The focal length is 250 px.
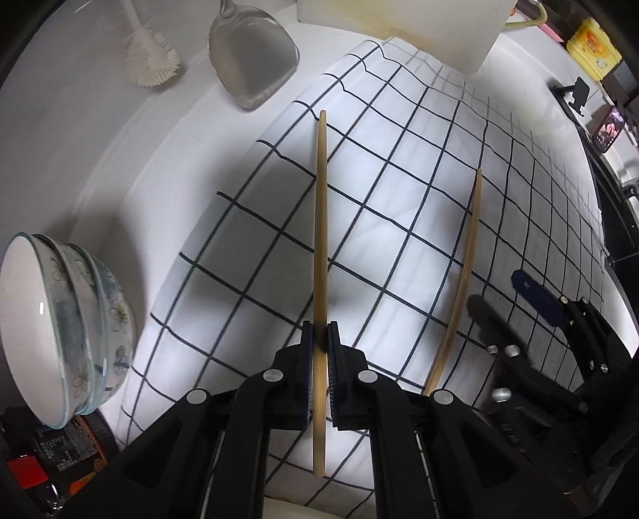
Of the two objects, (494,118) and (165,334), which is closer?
(165,334)

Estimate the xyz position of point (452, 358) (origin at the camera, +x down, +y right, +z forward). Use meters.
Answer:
(0.067, 0.098, 0.153)

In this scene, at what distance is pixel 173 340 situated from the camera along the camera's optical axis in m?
0.138

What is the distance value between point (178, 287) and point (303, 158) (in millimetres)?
127

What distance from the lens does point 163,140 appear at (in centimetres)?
18.0

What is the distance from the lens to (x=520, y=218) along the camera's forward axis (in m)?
0.181

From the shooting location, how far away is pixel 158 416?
0.127m

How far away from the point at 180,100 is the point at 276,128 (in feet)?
0.393

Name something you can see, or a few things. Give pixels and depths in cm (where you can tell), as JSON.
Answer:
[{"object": "metal spatula", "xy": [251, 55]}, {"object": "white bristle brush", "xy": [151, 60]}, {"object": "white cloth", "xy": [399, 223], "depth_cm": 17.2}, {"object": "yellow tub", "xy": [592, 52]}, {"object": "white upright block", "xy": [399, 24]}]

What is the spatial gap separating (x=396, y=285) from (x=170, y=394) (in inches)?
7.03

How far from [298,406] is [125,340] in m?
0.122

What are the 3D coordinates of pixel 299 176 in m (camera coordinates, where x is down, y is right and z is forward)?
(-0.066, -0.015, 0.167)

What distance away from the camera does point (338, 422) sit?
2.52 inches

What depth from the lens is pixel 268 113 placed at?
0.195 meters

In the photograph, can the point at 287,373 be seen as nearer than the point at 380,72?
Yes

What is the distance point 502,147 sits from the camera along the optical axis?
0.195 meters

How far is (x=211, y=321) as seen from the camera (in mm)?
145

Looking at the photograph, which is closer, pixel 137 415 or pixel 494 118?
pixel 137 415
